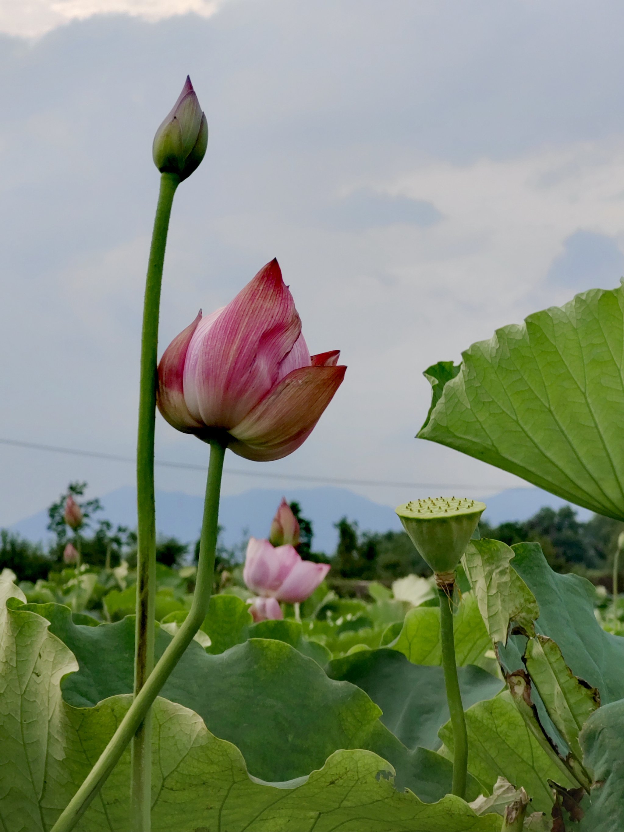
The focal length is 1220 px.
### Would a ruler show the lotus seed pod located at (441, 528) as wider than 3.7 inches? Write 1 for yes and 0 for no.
0

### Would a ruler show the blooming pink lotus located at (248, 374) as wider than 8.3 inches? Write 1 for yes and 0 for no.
0

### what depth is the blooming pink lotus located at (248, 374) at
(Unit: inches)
Roughly 37.2 inches

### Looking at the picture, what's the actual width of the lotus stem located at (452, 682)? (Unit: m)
Roughly 0.012 metres

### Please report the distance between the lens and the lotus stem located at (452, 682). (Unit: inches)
Roughly 41.8 inches

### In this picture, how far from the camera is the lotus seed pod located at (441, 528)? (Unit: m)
Roughly 1.059 metres

